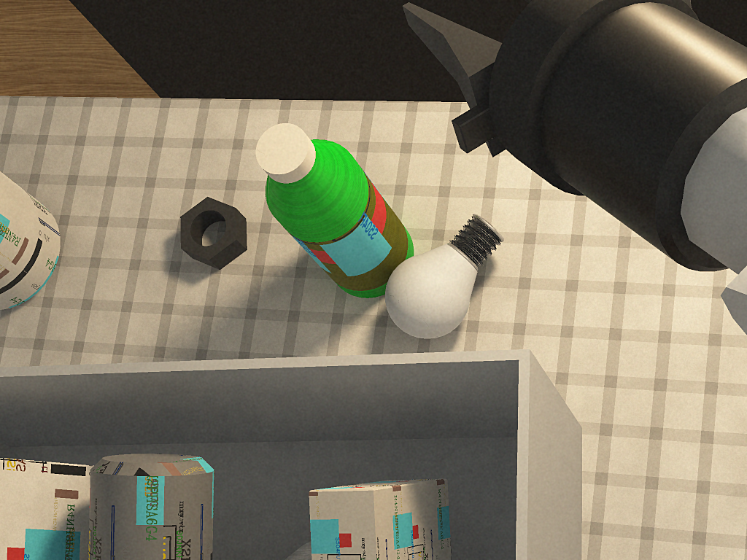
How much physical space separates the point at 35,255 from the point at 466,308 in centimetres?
29.3

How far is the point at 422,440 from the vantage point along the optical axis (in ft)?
3.212

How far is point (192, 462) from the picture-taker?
83.6 centimetres

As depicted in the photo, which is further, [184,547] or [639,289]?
[639,289]

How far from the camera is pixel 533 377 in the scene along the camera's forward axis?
80.9cm

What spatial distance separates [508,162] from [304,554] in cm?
28.5

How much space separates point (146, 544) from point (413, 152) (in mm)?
345

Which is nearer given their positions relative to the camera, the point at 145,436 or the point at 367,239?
the point at 367,239

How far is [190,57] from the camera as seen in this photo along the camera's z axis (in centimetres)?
170.8

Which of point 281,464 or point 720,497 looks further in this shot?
point 281,464

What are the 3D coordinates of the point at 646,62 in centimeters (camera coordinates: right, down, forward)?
(8.9, -7.1, 52.6)

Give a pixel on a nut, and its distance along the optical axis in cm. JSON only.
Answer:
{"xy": [200, 224], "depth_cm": 106.0}

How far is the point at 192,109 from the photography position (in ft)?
3.616

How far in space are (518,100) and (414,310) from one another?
0.407 meters

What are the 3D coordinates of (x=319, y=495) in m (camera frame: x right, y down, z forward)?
(-0.028, 0.110, 0.820)

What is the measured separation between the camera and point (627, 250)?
985 millimetres

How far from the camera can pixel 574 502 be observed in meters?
0.916

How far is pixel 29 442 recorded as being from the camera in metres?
1.038
